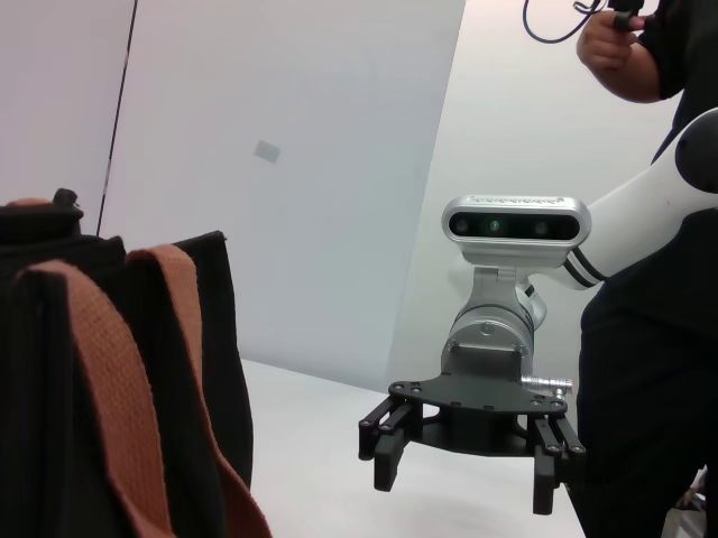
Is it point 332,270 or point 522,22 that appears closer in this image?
point 332,270

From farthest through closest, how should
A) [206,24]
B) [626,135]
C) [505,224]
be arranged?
1. [626,135]
2. [206,24]
3. [505,224]

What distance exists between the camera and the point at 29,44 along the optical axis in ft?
2.22

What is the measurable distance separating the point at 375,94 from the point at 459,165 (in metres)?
0.85

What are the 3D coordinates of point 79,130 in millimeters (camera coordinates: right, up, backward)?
(-312, 162, -789)

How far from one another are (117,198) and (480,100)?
0.99 meters

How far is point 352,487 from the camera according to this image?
52.5 cm

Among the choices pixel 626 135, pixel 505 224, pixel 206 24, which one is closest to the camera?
pixel 505 224

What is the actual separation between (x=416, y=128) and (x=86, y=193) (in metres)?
0.40

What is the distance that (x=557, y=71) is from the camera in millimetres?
1565

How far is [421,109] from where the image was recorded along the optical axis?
79.8 cm

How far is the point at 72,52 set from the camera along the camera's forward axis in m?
0.74

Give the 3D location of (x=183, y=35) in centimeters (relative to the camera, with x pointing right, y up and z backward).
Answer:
(-20.3, 28.7, -83.3)

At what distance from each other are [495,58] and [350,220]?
0.94 m

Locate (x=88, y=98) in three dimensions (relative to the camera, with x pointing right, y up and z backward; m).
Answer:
(-0.302, 0.200, -0.791)

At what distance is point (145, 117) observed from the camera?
850 millimetres

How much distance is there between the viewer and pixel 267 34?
0.82m

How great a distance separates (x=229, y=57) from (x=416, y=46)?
0.737ft

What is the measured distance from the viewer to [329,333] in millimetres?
840

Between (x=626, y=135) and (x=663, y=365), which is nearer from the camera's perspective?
(x=663, y=365)

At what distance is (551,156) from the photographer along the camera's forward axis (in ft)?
5.21

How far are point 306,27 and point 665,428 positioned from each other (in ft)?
2.18
